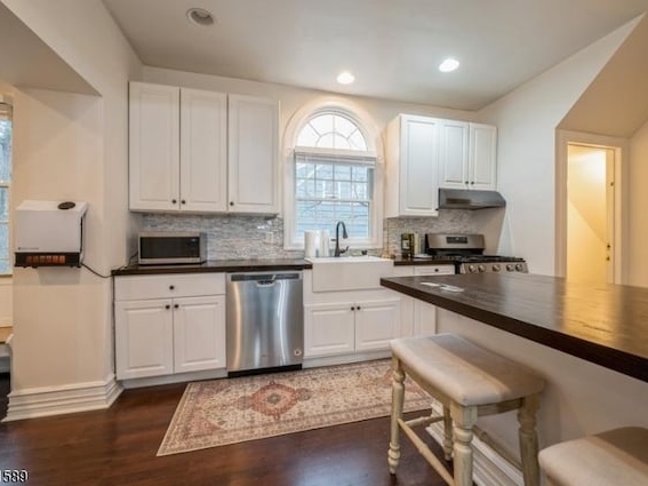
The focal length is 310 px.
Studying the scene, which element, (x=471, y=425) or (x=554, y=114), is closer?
(x=471, y=425)

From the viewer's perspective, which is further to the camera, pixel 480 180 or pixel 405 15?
pixel 480 180

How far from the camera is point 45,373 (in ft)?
7.02

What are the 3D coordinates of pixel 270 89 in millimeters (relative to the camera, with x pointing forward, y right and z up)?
(3265, -557, 1600)

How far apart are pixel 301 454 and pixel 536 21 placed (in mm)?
3343

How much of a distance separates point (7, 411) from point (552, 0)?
4.55 metres

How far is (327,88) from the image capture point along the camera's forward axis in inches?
131

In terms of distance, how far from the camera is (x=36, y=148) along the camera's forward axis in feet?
6.80

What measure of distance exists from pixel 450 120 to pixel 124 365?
3.89m

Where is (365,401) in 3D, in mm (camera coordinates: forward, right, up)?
(2233, 299, -1145)

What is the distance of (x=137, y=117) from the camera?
8.63 ft

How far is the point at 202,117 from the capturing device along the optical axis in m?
2.76

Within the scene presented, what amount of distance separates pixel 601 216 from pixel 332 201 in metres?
3.36

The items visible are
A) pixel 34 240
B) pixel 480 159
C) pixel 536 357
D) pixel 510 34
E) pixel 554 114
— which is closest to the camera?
pixel 536 357

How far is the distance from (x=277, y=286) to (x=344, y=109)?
2132 mm

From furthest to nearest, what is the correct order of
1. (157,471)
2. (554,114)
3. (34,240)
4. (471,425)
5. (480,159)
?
(480,159) → (554,114) → (34,240) → (157,471) → (471,425)

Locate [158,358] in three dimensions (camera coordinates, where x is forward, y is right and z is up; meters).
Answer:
(2.44, -1.28, -0.89)

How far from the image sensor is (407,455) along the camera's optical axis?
5.52 feet

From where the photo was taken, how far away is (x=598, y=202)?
385 cm

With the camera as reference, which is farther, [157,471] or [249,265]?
[249,265]

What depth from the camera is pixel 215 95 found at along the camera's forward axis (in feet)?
9.14

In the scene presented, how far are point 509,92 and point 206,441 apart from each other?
4.22 metres

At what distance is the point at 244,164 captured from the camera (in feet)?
9.41
